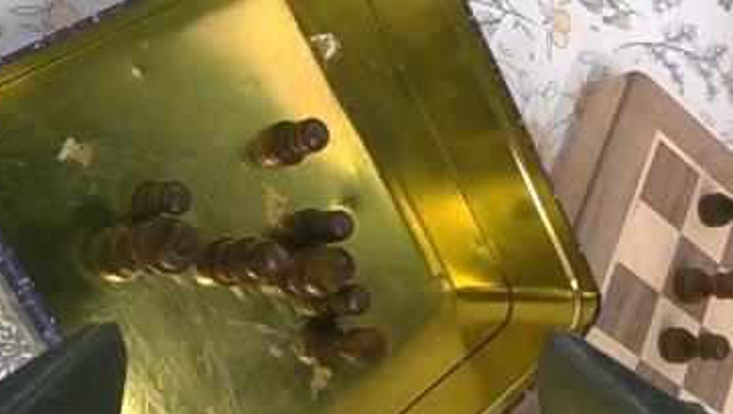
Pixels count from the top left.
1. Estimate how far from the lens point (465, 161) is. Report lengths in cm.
32.3 cm
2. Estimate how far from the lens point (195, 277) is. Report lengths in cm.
28.7 cm
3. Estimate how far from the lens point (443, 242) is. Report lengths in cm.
33.9 cm
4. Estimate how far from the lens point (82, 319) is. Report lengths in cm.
26.6 cm
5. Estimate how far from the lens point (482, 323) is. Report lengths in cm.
34.4 cm
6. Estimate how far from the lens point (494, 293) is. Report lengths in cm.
34.2 cm
